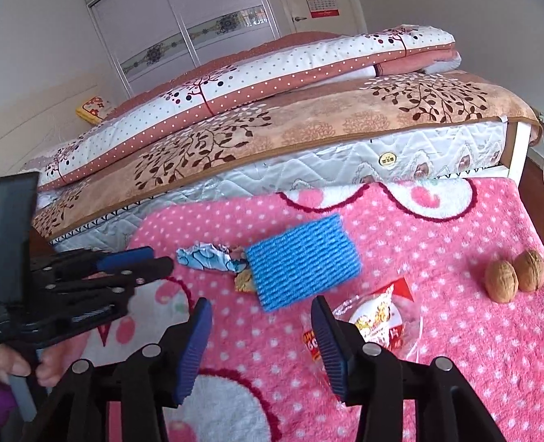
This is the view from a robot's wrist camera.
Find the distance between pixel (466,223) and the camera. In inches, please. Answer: 8.1 in
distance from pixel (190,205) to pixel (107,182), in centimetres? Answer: 44.0 cm
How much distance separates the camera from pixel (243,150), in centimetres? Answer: 48.9 cm
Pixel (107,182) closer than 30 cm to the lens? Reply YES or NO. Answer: NO
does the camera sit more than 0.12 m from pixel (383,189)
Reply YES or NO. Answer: YES
